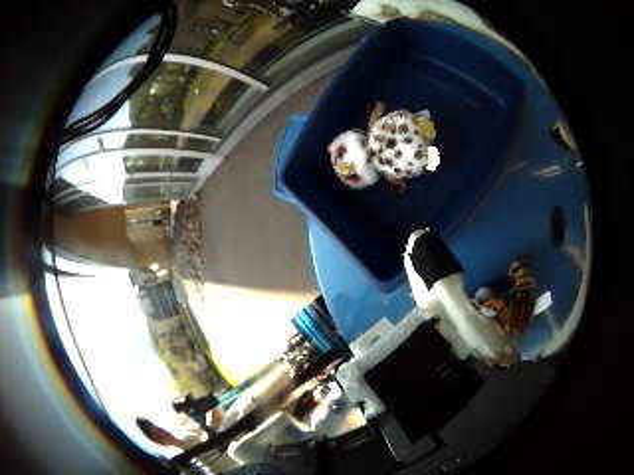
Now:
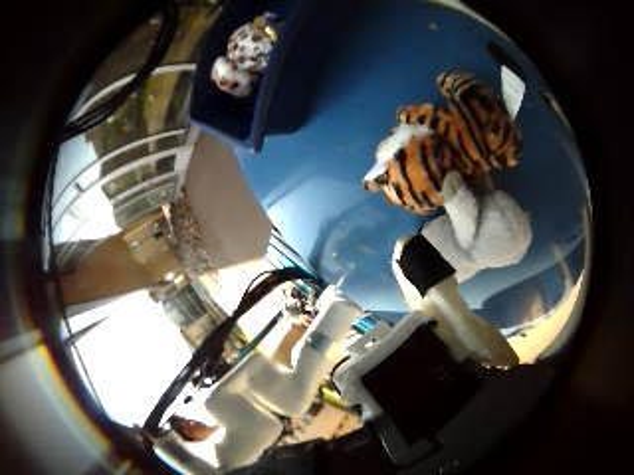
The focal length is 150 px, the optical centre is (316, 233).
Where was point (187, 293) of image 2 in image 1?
[165, 289]
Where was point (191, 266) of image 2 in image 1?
[178, 265]
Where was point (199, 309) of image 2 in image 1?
[171, 309]
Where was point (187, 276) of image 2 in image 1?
[171, 272]
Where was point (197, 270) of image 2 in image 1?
[183, 271]
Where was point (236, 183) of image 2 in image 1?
[256, 211]
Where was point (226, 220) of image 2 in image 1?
[233, 241]
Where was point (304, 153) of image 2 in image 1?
hidden
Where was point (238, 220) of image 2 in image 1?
[245, 246]
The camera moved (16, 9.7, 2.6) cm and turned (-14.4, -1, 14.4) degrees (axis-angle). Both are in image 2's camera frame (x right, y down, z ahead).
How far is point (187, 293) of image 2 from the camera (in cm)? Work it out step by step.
Same point in image 1: (165, 289)
Lens distortion: too large to triangulate
Depth by eye ≈ 463.3 cm
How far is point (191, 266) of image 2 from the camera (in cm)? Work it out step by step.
Same point in image 1: (178, 265)
Lens distortion: too large to triangulate
Depth by eye ≈ 450.0 cm
